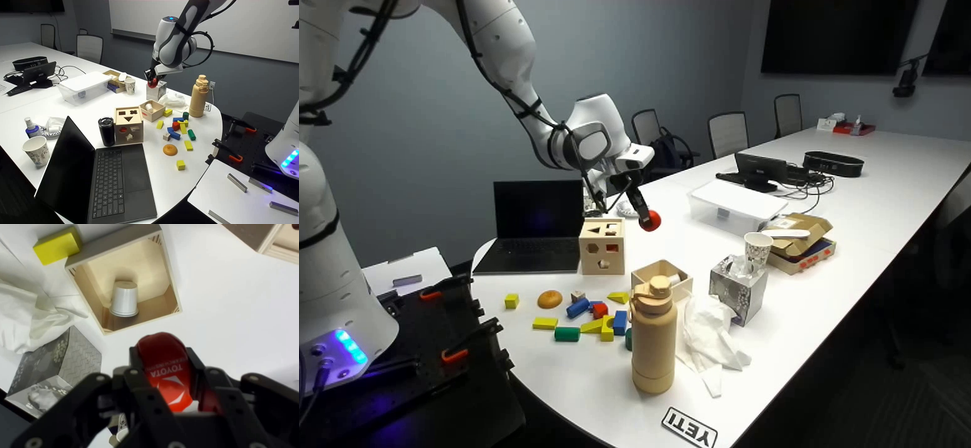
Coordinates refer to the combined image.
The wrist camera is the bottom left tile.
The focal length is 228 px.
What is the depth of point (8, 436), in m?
1.501
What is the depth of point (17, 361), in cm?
46.4
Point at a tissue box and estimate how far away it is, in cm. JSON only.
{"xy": [79, 357], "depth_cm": 37.3}
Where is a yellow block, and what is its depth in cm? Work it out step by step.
Pixel: (58, 248)
Opposite edges: (36, 255), (79, 237)
Size in pixels = √((79 - 36)² + (255 - 237)²) = 47 px
Actual size ≈ 6.3 cm
Distance = focal length · actual size / size in pixels = 228 · 6.3 / 47 = 30.6 cm
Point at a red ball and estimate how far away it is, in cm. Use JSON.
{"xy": [166, 370], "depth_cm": 14.0}
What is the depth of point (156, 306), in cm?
37.5
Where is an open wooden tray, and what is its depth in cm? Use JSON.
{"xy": [118, 244], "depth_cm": 28.4}
